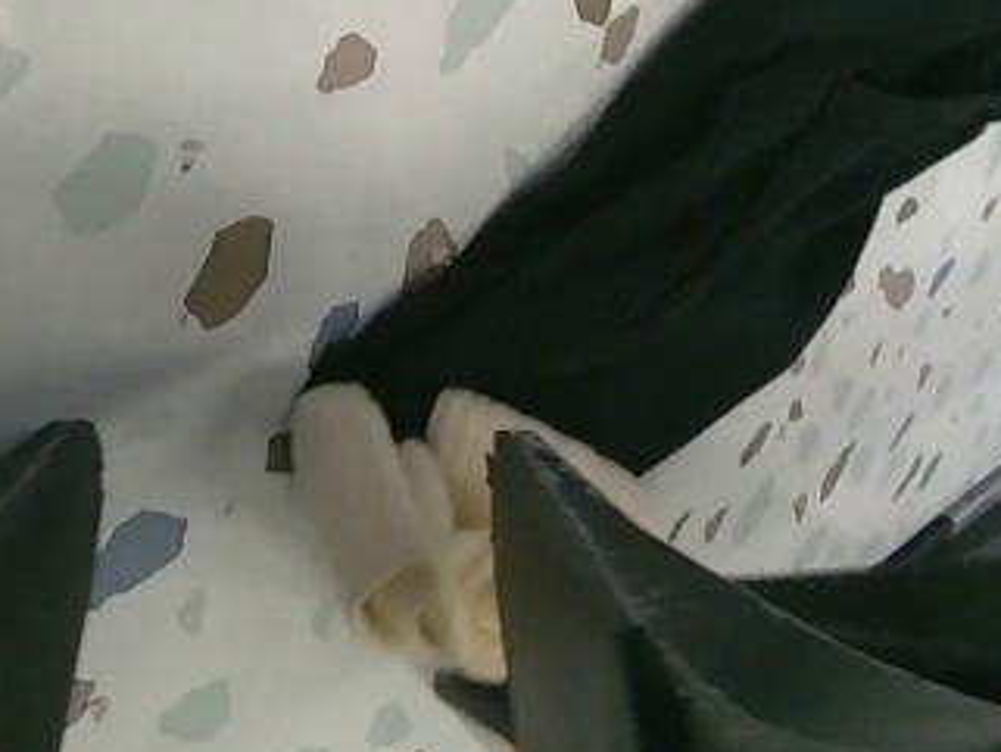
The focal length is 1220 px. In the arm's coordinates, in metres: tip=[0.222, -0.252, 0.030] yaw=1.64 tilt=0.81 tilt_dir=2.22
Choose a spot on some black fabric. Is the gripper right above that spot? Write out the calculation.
Black fabric: pixel (656, 276)
Spot straight below the gripper: (195, 387)
Offset right in the picture ≈ 0.090 m
Offset up in the picture ≈ -0.007 m (as if seen from straight overhead; perspective puts the point's pixel above the landing spot)
Picture right, in the arm's axes = (cos(yaw), sin(yaw)) = (cos(1.64), sin(1.64)) = (-0.069, 0.998)
Picture up, in the arm's axes = (-sin(yaw), cos(yaw)) = (-0.998, -0.069)
Move = offset right · picture right + offset up · picture up = 0.090 · (-0.069, 0.998) + (-0.007) · (-0.998, -0.069) = (0.001, 0.090) m
Goal = tip + move = (0.222, -0.252) + (0.001, 0.090) = (0.223, -0.162) m
Distance to move = √(0.001² + 0.090²) = 0.090 m
Lined up (within 0.02 m)? 0.090 ≥ 0.02, so no
